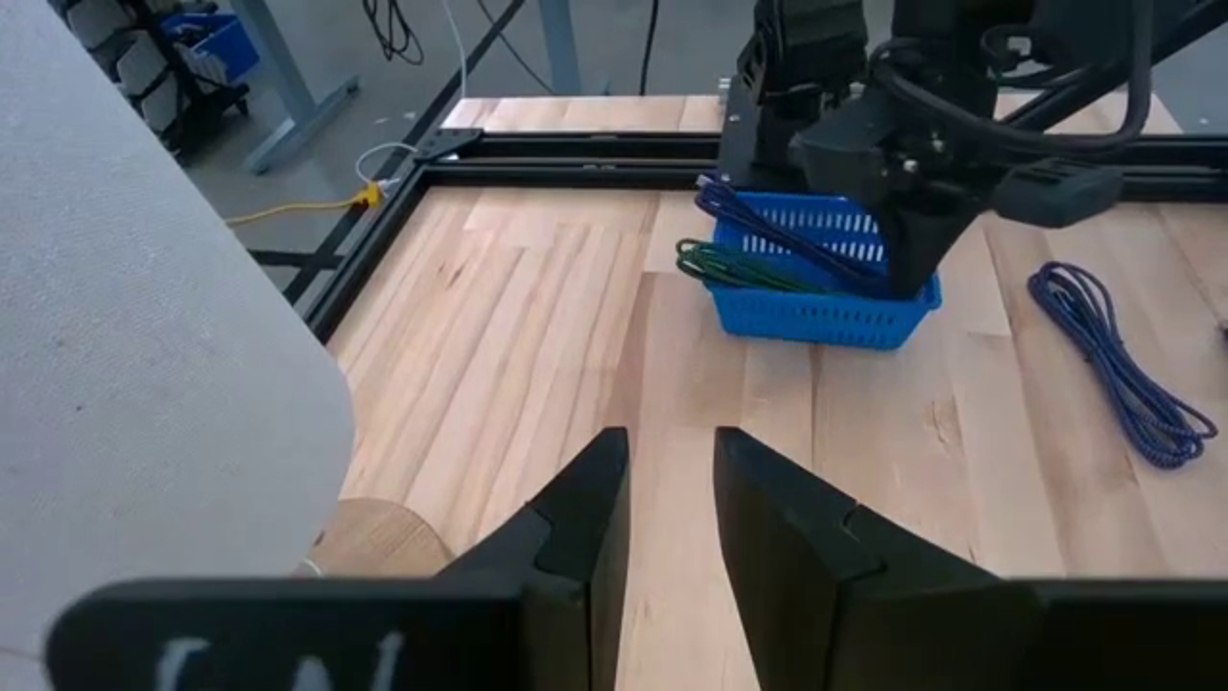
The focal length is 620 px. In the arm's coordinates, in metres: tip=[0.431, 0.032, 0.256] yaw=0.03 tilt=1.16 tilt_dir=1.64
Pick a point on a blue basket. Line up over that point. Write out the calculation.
Blue basket: pixel (841, 319)
Where the gripper would land: below the image
Gap right in the image ≈ 0.120 m
Gap up in the image ≈ 0.253 m
Image right, in the arm's axes = (cos(yaw), sin(yaw)) = (cos(0.03), sin(0.03)) = (1.000, 0.030)
Image up, in the arm's axes = (-sin(yaw), cos(yaw)) = (-0.030, 1.000)
Move = gap right * image right + gap up * image up = 0.120 * (1.000, 0.030) + 0.253 * (-0.030, 1.000) = (0.112, 0.257) m
New position = tip + move = (0.431, 0.032) + (0.112, 0.257) = (0.543, 0.289) m
Distance to move = sqrt(0.112^2 + 0.257^2) = 0.280 m
Already lined up (within 0.02 m)? 0.280 >= 0.02, so no
